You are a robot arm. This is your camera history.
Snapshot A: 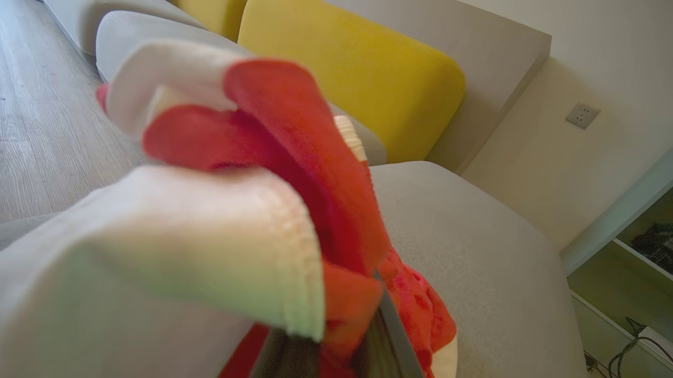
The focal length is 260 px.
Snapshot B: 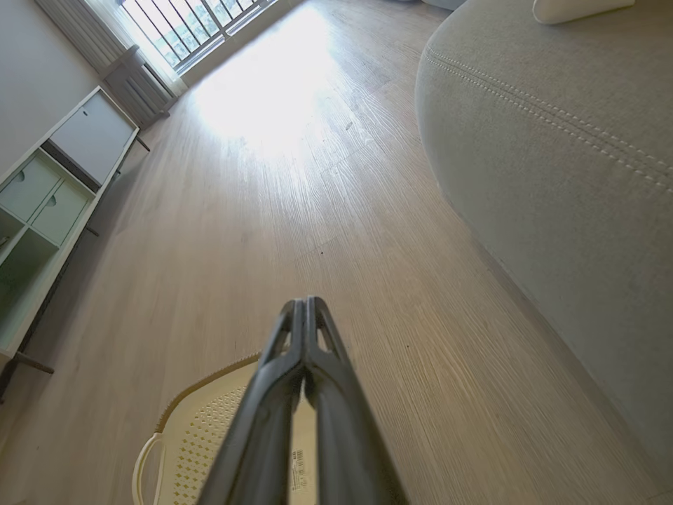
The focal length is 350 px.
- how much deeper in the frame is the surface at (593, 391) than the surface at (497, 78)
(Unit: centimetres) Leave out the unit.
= 12.2
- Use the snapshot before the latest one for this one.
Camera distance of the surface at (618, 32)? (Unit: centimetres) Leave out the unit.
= 80.0
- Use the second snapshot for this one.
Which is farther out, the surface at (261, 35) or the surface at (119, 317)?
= surface at (261, 35)
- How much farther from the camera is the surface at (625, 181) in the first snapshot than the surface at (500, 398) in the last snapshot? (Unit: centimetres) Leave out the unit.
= 39.2
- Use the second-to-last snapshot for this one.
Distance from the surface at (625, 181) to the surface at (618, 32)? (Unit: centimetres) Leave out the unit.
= 50.4
